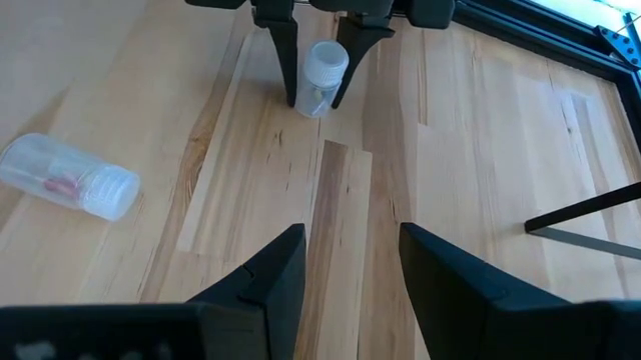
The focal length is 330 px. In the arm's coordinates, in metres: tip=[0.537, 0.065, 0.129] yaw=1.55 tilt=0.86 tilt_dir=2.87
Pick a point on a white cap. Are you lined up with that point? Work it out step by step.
White cap: pixel (328, 58)
Where the gripper would land, going straight down: (289, 291)
Gap right in the picture ≈ 0.006 m
Gap up in the picture ≈ 0.143 m
Picture right, in the arm's axes = (cos(yaw), sin(yaw)) = (cos(1.55), sin(1.55)) = (0.021, 1.000)
Picture up, in the arm's axes = (-sin(yaw), cos(yaw)) = (-1.000, 0.021)
Move = gap right × picture right + gap up × picture up = 0.006 × (0.021, 1.000) + 0.143 × (-1.000, 0.021) = (-0.143, 0.009) m
Target = tip + move = (0.537, 0.065) + (-0.143, 0.009) = (0.394, 0.074) m
Distance to move = √((-0.143)² + 0.009²) = 0.143 m
Lined up (within 0.02 m)? 0.143 ≥ 0.02, so no
